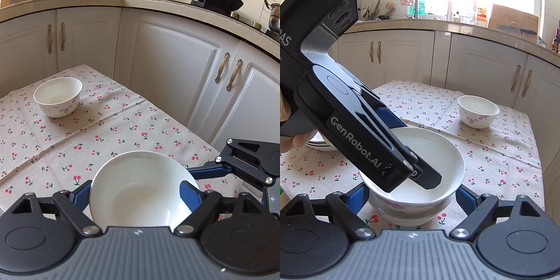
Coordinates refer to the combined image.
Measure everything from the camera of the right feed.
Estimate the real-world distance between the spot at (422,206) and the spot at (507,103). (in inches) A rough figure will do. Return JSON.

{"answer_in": 31}

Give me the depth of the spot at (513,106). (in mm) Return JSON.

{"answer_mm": 722}

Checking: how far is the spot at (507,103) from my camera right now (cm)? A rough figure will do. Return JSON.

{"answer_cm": 73}

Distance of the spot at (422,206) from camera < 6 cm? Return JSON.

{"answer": false}

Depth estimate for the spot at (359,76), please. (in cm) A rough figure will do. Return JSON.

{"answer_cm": 103}

